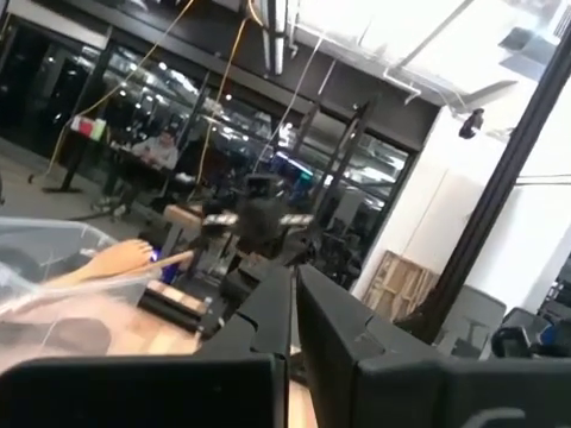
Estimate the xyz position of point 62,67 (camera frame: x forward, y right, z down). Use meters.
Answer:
(4.762, -2.866, -1.888)

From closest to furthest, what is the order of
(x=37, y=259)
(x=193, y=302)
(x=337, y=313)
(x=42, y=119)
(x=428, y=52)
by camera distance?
(x=337, y=313)
(x=37, y=259)
(x=193, y=302)
(x=428, y=52)
(x=42, y=119)

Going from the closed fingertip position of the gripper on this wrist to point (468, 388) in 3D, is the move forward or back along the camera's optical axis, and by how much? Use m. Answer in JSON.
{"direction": "back", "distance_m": 0.073}

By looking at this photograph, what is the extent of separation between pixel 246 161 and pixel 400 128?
6.946 ft

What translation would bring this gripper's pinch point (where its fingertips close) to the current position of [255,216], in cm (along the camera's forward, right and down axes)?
(50.0, -5.2, -1.5)

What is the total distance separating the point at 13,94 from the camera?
15.488 feet

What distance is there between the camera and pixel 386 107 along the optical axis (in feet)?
17.330

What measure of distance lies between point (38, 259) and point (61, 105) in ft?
16.645

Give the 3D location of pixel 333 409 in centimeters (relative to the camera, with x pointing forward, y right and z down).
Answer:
(7.3, 0.9, 3.7)

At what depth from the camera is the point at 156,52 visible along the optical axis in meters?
4.946

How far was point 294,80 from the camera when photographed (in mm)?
5075

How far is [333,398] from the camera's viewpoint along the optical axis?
73 millimetres

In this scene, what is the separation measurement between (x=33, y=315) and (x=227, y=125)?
15.521ft

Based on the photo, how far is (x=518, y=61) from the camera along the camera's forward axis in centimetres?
297.1

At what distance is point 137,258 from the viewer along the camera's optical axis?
599 millimetres

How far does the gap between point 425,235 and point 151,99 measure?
4.012 meters

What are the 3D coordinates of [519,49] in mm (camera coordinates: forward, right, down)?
(2848, 1665, -1177)

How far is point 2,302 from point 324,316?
46.1 cm

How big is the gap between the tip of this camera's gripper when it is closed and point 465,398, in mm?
73

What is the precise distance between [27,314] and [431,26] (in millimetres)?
4104

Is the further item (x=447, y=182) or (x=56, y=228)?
(x=447, y=182)

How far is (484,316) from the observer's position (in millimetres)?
3016

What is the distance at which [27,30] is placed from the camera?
4.706m

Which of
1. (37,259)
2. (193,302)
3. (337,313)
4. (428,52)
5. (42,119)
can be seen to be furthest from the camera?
(42,119)

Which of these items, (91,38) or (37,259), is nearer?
(37,259)

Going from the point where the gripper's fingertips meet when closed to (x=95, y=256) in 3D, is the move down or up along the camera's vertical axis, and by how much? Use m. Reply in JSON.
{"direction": "down", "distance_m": 0.054}

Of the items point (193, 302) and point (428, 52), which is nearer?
point (193, 302)
